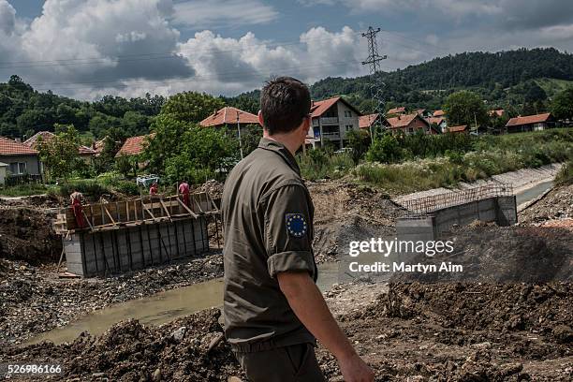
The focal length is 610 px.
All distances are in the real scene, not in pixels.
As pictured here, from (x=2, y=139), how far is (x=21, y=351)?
39221 millimetres

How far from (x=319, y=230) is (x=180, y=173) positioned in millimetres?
15094

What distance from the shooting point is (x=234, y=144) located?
1886 inches

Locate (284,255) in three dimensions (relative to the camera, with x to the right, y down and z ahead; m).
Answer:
(-0.01, 0.26, 2.47)

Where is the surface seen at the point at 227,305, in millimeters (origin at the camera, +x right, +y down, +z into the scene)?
(-273, 534, 2828)

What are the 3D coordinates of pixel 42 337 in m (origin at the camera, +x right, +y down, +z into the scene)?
(-6.53, 3.92, 16.25)

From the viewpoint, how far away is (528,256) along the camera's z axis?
11.2m

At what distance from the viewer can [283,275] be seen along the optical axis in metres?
2.49

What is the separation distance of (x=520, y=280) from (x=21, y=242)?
66.9ft

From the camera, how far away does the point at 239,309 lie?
9.00ft

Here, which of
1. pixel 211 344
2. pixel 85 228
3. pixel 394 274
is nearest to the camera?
pixel 211 344

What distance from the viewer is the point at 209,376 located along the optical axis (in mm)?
7648

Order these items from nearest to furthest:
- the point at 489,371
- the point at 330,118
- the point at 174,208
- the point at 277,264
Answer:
the point at 277,264
the point at 489,371
the point at 174,208
the point at 330,118

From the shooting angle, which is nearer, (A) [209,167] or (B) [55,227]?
(B) [55,227]

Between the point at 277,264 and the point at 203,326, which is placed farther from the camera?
the point at 203,326

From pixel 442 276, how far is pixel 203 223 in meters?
17.5

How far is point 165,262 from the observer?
85.2 feet

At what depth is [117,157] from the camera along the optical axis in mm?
50969

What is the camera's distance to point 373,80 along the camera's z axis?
61500 mm

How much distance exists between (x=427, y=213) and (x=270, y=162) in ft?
56.8

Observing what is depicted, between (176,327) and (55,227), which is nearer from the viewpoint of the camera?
(176,327)

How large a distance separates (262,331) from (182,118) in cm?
7381

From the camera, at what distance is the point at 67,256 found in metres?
23.2
